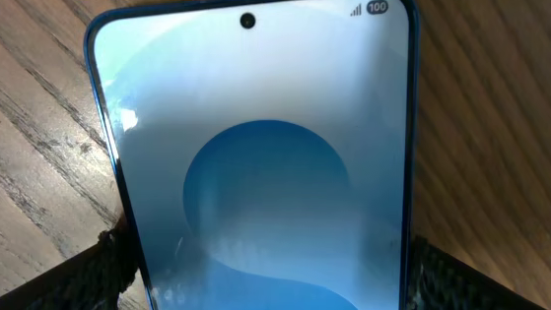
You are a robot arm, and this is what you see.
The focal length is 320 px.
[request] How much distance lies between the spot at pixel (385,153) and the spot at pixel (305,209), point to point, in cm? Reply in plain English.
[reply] Taking depth into account, the spot at pixel (385,153) and the spot at pixel (305,209) are 2.6 cm apart.
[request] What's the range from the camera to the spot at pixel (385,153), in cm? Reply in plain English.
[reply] The spot at pixel (385,153) has a depth from the camera of 8.4 cm.
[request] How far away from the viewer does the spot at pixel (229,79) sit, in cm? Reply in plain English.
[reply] The range from the camera to the spot at pixel (229,79) is 7.4 cm.
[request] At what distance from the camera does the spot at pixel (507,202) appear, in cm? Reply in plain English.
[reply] The camera is separated from the spot at pixel (507,202) by 10.0 cm.
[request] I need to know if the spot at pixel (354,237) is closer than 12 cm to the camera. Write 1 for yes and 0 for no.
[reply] 1
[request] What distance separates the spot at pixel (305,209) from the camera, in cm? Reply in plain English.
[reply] Relative to the camera, the spot at pixel (305,209) sits at a depth of 8.6 cm.
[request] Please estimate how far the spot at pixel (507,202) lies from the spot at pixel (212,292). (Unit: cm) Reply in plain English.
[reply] The spot at pixel (507,202) and the spot at pixel (212,292) are 9.3 cm apart.
